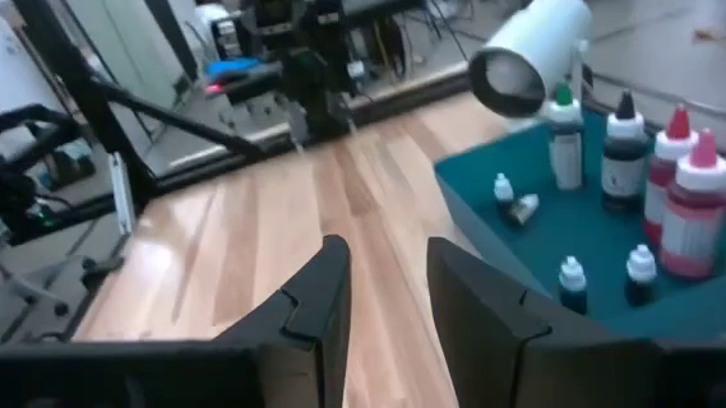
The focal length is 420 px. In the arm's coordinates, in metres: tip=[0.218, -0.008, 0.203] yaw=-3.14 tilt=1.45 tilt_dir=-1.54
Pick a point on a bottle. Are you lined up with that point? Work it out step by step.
Bottle: at (698, 193)
Going straight down, the gripper lands: below the picture
Gap right in the picture ≈ 0.211 m
Gap up in the picture ≈ 0.168 m
Picture right, in the arm's axes = (cos(yaw), sin(yaw)) = (cos(-3.14), sin(-3.14)) = (-1.000, -0.002)
Picture up, in the arm's axes = (-sin(yaw), cos(yaw)) = (0.002, -1.000)
Move = gap right * picture right + gap up * picture up = 0.211 * (-1.000, -0.002) + 0.168 * (0.002, -1.000) = (-0.211, -0.168) m
Goal = tip + move = (0.218, -0.008) + (-0.211, -0.168) = (0.007, -0.176) m
Length of the move = sqrt((-0.211)^2 + (-0.168)^2) = 0.270 m
Lined up (within 0.02 m)? 0.270 >= 0.02, so no
